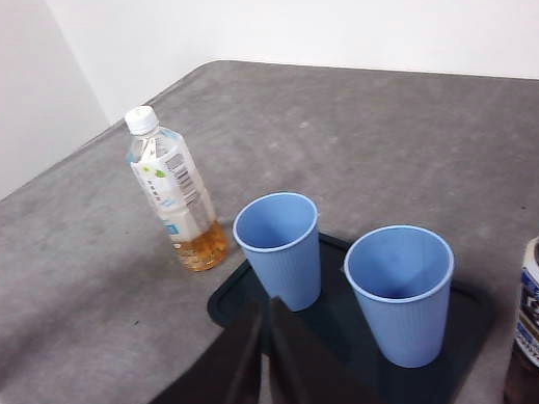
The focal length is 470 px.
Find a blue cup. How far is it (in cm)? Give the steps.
Location: (398, 266)
Edge pixels: (382, 227), (438, 352)
Size in the image = sqrt((438 - 382)^2 + (352 - 227)^2) = 137 px
Actual size ≈ 11.9 cm
Depth = focal length * actual size / size in the image = 470 * 11.9 / 137 = 40.8 cm
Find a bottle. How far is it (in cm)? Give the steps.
Location: (161, 161)
Edge pixels: (149, 200), (198, 174)
Size in the image = sqrt((198 - 149)^2 + (200 - 174)^2) = 55 px
Actual size ≈ 6.0 cm
Depth = focal length * actual size / size in the image = 470 * 6.0 / 55 = 51.3 cm
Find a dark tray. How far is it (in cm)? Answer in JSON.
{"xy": [422, 393], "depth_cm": 39.5}
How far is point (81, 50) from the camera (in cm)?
140.2
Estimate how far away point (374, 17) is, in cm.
79.6
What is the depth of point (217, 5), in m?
0.982
